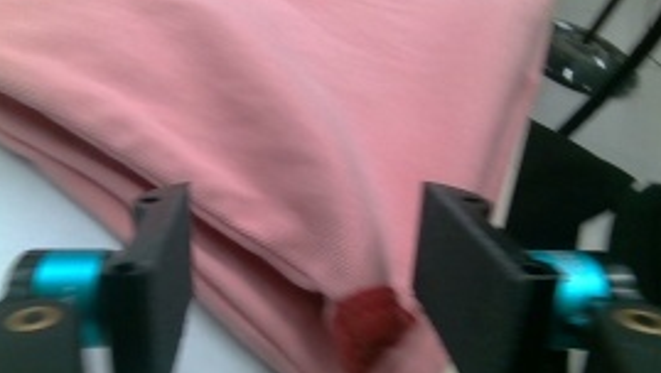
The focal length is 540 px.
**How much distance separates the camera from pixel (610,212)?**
33.3 cm

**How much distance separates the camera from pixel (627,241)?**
30.1 cm

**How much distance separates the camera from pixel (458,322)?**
8.6 cm

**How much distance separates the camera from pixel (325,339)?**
11.3 cm

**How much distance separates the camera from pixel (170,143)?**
12.5 cm

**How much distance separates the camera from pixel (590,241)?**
30.6 cm

